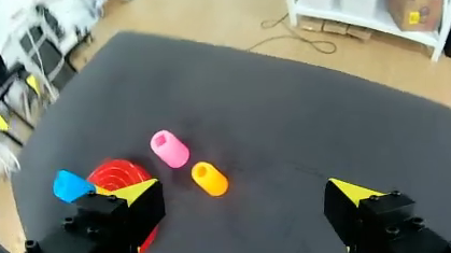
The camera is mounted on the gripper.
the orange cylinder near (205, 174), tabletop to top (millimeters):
52
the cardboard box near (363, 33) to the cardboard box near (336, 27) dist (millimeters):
197
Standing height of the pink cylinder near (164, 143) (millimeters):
55
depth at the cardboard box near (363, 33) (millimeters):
1349
